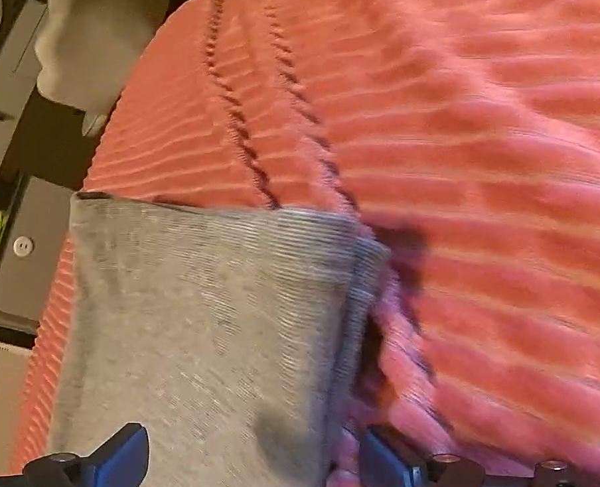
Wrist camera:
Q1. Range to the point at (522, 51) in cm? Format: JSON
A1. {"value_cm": 14.8}

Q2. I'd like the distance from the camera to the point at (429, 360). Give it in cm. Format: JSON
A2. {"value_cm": 14.6}

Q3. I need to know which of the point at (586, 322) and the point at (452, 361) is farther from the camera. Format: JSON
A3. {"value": "point at (452, 361)"}

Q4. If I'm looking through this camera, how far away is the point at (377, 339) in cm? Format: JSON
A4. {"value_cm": 16.2}

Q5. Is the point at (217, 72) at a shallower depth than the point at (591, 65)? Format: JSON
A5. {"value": false}

